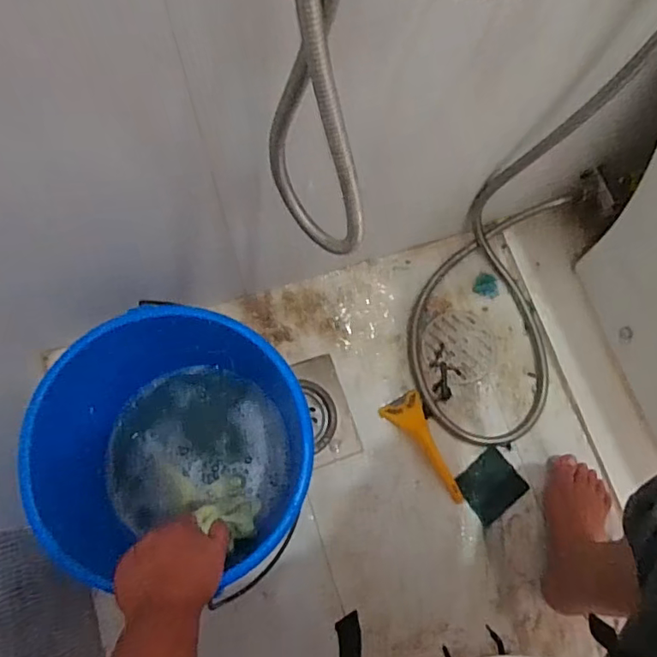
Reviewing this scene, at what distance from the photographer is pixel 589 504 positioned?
69.4 centimetres

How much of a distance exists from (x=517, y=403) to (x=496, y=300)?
156 mm

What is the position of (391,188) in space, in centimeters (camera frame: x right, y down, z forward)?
(8.9, -19.3, 77.0)

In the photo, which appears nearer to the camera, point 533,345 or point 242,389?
point 242,389

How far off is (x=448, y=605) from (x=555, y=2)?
0.669 meters

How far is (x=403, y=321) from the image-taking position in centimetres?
79.2

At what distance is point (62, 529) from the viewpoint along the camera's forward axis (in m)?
0.494

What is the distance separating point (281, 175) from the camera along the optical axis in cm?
49.1

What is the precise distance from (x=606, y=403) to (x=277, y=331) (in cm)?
48.0

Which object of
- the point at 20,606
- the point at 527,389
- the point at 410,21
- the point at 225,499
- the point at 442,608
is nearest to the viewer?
the point at 410,21

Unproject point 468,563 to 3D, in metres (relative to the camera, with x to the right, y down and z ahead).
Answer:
(0.189, 0.315, 0.702)

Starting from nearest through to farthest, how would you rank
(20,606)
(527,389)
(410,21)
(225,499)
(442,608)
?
(410,21)
(20,606)
(225,499)
(442,608)
(527,389)

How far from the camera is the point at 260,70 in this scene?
1.373 ft

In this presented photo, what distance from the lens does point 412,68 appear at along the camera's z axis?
481 mm

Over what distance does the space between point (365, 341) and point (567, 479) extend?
1.093 ft

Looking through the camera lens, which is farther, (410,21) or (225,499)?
(225,499)

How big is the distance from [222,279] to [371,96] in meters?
0.304

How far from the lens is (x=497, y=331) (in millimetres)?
798

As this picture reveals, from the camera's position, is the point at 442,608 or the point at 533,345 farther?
the point at 533,345

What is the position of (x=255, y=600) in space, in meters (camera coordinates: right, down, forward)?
(-0.092, 0.346, 0.665)

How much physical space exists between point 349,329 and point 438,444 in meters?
0.208

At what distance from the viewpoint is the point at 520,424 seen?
0.758 meters

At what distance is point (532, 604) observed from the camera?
683mm
